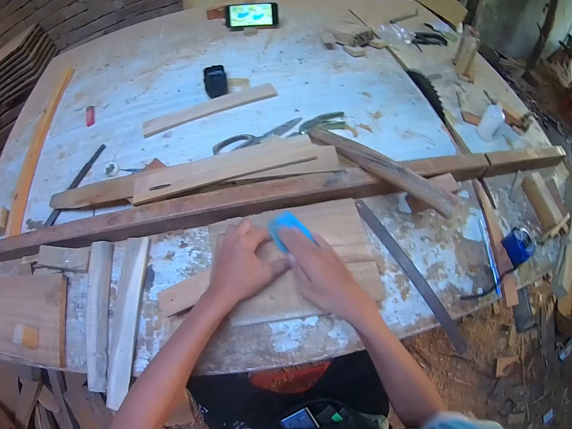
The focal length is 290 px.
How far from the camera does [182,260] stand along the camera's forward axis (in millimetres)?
428

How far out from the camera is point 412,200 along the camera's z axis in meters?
0.473

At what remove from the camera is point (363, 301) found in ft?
1.105

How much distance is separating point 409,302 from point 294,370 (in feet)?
2.762

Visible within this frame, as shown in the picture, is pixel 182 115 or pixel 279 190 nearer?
pixel 279 190

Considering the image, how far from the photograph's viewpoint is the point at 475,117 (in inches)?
23.36

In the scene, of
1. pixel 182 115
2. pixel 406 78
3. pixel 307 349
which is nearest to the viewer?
pixel 307 349

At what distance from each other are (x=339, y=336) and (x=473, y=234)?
308 millimetres

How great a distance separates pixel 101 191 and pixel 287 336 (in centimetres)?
41.0

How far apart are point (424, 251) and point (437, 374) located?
101.2 centimetres

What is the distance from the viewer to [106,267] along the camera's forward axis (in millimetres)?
409

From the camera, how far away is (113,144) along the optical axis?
54.8cm

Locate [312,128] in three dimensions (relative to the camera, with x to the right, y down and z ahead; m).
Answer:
(0.051, -0.158, 0.514)

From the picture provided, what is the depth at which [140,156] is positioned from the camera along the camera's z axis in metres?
0.529

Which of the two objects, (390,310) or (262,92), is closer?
(390,310)

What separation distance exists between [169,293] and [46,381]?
1.148 metres

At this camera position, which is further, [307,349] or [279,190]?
[279,190]

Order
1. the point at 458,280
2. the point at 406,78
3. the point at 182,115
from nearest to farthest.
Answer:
the point at 458,280 < the point at 182,115 < the point at 406,78

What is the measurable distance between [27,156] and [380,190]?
845 millimetres

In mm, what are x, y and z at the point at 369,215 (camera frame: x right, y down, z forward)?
(138, 1, 462)

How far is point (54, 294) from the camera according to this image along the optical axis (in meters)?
0.378

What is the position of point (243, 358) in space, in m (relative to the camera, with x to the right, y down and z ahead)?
(-0.055, 0.201, 0.361)

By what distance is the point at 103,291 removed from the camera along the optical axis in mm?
389
